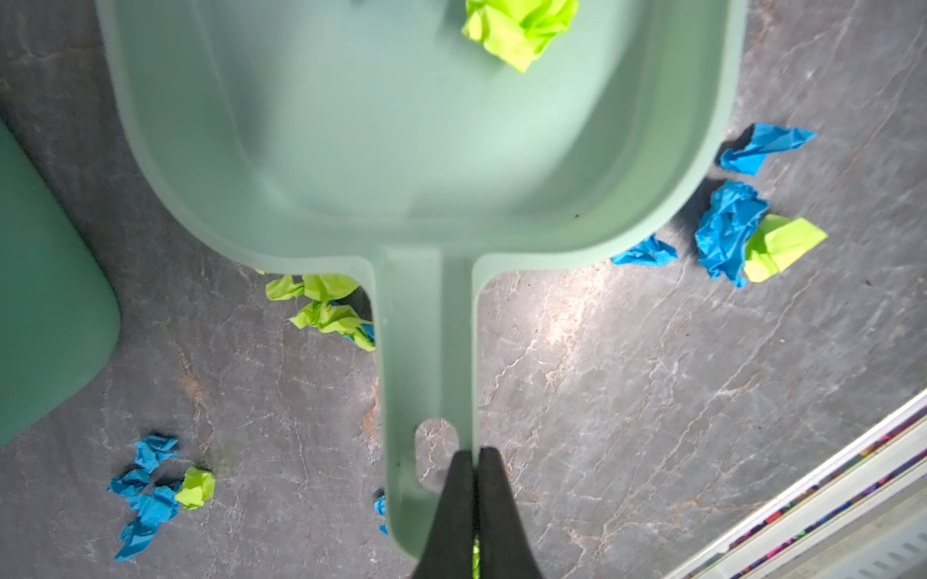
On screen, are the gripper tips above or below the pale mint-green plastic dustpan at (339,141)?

below

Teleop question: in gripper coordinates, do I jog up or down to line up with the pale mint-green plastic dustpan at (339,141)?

up

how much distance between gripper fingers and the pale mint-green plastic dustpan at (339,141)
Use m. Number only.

0.105

